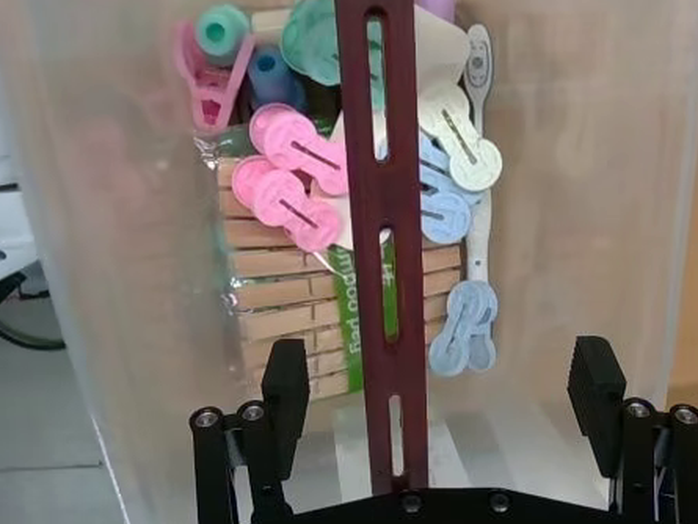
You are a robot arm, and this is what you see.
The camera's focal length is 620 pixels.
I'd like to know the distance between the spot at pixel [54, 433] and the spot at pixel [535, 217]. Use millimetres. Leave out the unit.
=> 872
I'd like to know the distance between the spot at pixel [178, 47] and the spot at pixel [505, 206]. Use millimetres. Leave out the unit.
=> 184
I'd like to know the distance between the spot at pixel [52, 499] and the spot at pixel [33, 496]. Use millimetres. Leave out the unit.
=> 29
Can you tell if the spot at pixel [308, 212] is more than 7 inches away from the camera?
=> yes
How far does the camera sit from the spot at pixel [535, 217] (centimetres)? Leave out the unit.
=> 34.2
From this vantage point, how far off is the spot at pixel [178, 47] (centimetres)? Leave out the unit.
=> 27.8
